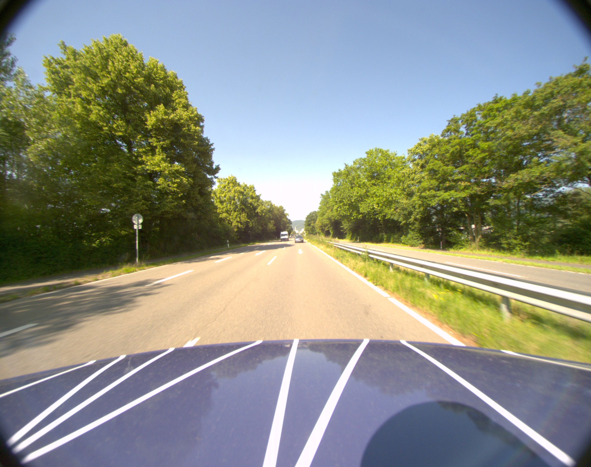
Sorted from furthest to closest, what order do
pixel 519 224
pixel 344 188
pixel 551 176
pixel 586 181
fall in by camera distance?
pixel 344 188 > pixel 519 224 > pixel 551 176 > pixel 586 181

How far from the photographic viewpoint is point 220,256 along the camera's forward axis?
1815 cm

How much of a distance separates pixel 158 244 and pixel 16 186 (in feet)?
36.6

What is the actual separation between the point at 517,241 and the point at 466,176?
8.16 metres

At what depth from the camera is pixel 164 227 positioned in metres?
20.2

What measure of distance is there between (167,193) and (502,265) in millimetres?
23252

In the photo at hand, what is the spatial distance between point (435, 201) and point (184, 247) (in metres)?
26.9

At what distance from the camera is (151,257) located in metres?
18.1

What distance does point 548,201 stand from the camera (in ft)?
45.4

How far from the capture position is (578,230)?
17.9 metres

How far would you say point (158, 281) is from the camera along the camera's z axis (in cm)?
867

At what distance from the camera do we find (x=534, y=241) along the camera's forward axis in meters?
14.9

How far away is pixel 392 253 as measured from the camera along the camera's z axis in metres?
18.9

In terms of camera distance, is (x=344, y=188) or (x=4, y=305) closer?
(x=4, y=305)

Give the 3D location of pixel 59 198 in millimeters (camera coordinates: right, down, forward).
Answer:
(-12921, -2005, 11307)

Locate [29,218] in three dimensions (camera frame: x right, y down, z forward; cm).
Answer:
(-1337, -87, 1037)

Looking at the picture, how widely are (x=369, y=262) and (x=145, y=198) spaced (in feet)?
50.3

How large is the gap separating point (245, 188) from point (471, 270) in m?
41.4

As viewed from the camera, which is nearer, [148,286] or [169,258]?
[148,286]

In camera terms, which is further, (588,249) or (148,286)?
(588,249)

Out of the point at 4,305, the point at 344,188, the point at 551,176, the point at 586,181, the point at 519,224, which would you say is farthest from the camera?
the point at 344,188

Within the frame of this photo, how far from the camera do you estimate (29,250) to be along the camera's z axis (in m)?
10.2

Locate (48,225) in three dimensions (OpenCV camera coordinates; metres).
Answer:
(-13.13, -0.53, 10.98)
